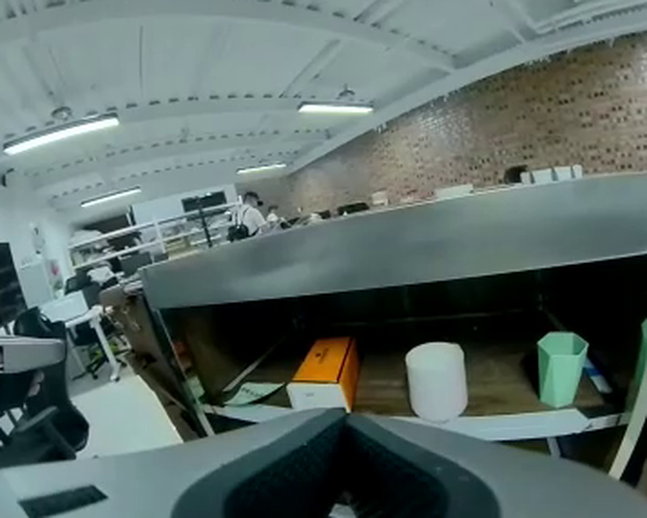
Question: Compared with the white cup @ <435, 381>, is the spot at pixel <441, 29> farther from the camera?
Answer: Yes

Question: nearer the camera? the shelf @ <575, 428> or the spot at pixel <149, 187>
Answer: The shelf @ <575, 428>

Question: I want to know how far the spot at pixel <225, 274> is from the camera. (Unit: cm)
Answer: 36.3 centimeters

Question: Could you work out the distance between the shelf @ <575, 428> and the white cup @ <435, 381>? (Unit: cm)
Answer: 21.6 centimeters

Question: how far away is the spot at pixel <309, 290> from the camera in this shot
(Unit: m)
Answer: 0.316 meters

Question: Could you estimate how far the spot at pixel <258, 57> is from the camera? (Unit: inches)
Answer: 96.9 inches

